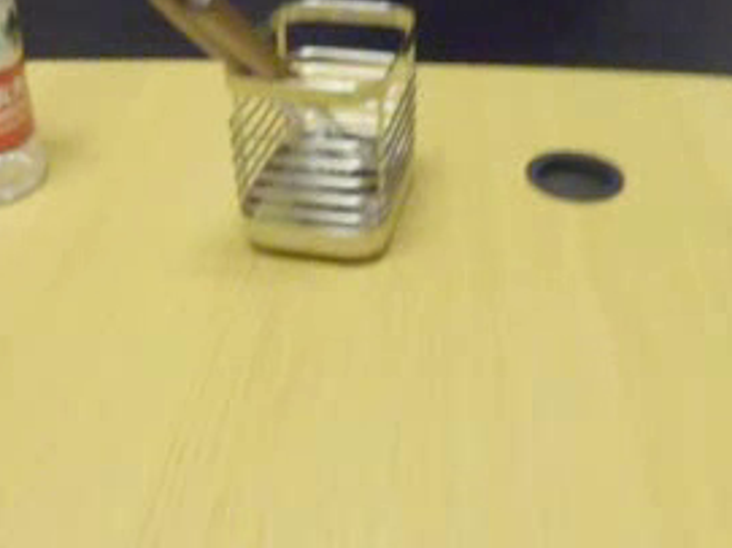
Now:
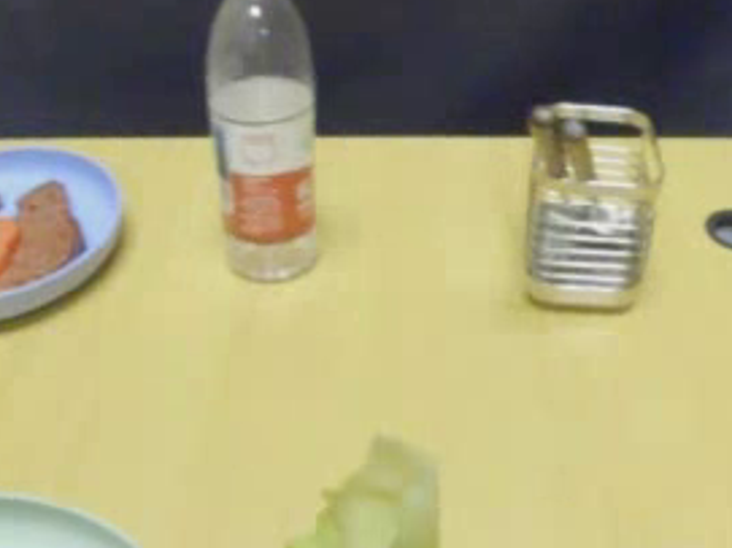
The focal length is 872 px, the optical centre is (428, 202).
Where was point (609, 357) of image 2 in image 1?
[329, 312]
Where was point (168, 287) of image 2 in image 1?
out of view
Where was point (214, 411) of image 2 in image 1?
out of view
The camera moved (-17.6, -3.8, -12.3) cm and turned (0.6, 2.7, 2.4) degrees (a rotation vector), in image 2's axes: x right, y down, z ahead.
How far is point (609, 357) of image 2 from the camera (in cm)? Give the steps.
Match in image 1: (329, 312)
Lens distortion: too large to triangulate
Estimated depth ≈ 50.3 cm
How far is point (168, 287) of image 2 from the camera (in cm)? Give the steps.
Match in image 1: out of view, so can't triangulate
Estimated depth ≈ 55.2 cm
